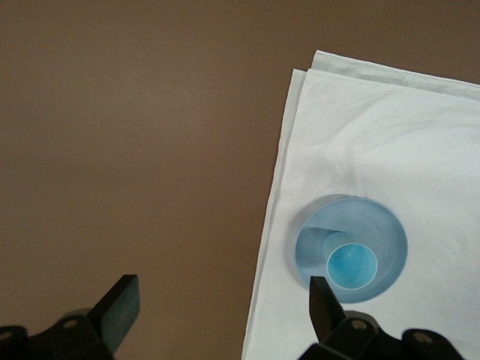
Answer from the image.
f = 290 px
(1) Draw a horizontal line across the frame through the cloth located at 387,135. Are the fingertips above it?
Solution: No
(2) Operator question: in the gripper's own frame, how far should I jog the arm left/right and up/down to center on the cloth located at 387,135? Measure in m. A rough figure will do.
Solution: 0.26 m to the right and 0.11 m up
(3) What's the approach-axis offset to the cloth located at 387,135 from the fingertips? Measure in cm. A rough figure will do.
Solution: Around 34 cm
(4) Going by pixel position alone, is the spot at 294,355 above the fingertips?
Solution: No
